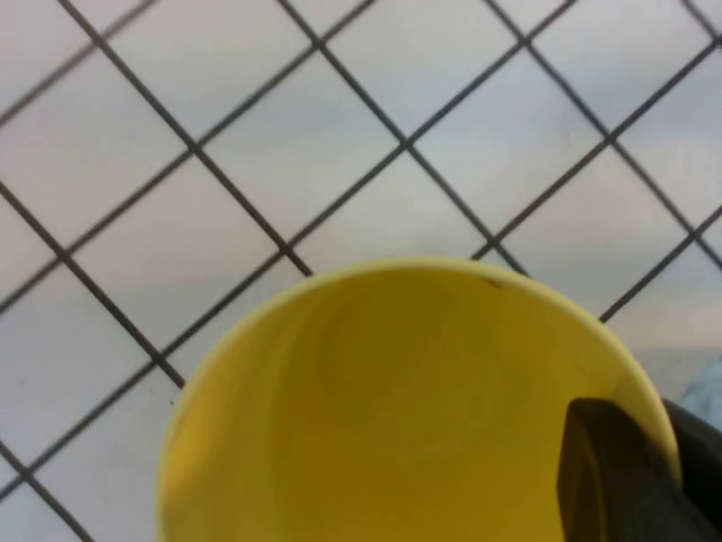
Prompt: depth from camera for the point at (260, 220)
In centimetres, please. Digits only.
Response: 23.8

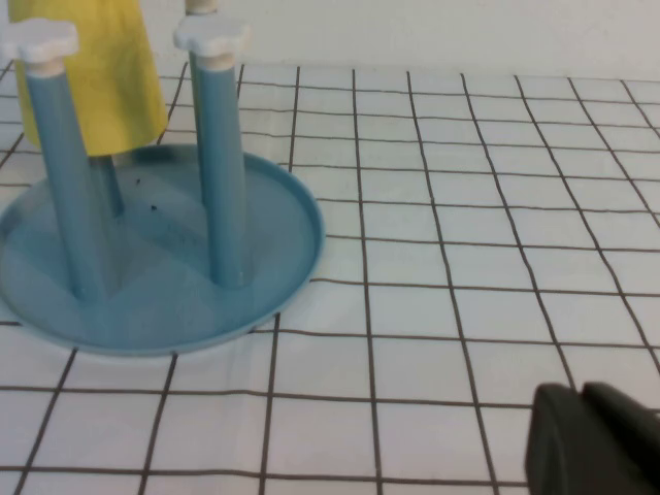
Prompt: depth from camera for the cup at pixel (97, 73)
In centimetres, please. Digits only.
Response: 30.7

